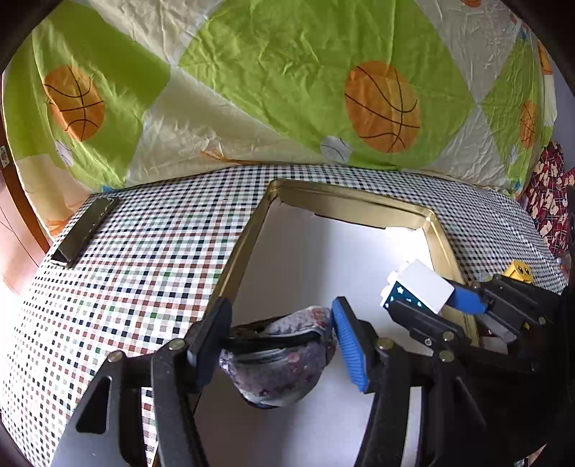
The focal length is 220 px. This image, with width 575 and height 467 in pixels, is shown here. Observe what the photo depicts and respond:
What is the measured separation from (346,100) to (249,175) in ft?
0.639

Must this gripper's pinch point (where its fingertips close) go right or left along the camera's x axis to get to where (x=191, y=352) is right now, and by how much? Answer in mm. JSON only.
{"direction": "left", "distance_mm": 33}

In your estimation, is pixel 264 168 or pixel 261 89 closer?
pixel 261 89

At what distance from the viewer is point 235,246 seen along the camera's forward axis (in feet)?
0.584

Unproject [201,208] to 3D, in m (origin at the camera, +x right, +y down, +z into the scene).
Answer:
(-0.108, -0.050, 0.283)

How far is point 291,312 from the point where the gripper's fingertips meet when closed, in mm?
47

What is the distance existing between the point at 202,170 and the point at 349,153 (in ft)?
0.833

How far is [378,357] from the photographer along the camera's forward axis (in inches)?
2.72

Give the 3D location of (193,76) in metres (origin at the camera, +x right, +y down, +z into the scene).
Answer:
(-0.122, -0.237, 0.222)

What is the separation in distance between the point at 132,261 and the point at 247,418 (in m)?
0.205

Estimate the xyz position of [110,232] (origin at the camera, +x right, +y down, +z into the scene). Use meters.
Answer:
(-0.246, -0.018, 0.247)

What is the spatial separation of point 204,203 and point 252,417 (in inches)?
10.43

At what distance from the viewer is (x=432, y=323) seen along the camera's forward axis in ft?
0.312

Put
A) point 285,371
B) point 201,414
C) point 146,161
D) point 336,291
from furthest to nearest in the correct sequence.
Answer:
point 146,161 → point 336,291 → point 201,414 → point 285,371

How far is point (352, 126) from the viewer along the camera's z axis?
0.292 meters

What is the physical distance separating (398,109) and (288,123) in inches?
7.24

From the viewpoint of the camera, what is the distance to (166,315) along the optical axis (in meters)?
0.172

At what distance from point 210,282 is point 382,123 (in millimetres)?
339

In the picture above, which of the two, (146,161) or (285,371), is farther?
(146,161)

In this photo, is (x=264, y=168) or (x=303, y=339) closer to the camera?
(x=303, y=339)

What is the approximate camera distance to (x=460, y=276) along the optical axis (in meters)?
0.143

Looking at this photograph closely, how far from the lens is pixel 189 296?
0.616 feet

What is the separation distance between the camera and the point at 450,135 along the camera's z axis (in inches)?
11.54

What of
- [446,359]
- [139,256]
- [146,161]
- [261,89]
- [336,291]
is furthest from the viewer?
[146,161]

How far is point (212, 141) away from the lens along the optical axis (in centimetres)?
30.7

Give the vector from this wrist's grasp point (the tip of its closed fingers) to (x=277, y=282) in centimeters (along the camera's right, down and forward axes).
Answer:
(-0.2, -0.2, 5.9)

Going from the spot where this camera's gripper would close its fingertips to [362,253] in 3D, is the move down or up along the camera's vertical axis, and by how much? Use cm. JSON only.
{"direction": "up", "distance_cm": 2.6}
